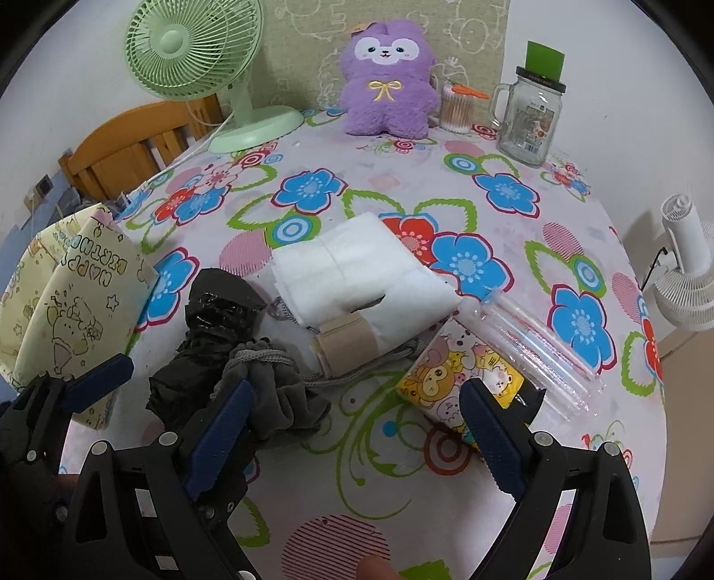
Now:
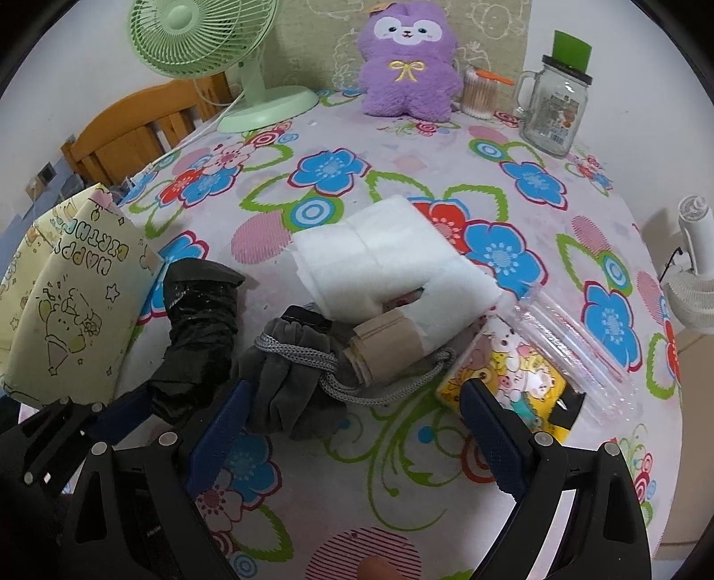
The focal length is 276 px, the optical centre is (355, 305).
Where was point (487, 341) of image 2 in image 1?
[444, 341]
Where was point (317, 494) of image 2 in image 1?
[291, 482]
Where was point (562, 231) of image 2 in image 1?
[532, 238]
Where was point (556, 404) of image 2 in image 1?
[514, 399]
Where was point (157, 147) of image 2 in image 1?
[152, 164]
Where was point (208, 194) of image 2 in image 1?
[199, 213]
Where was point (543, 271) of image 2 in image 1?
[509, 277]
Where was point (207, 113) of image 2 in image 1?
[199, 132]
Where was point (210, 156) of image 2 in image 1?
[201, 176]
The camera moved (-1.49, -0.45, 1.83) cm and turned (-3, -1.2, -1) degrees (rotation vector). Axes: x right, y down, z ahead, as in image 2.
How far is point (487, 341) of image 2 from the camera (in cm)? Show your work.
Match in image 1: (444, 341)
Lens distortion: too large to triangulate
Depth by eye: about 12.2 cm
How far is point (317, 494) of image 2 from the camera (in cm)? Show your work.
Match in image 1: (291, 482)
Lens distortion: too large to triangulate
Depth by eye: about 11.3 cm
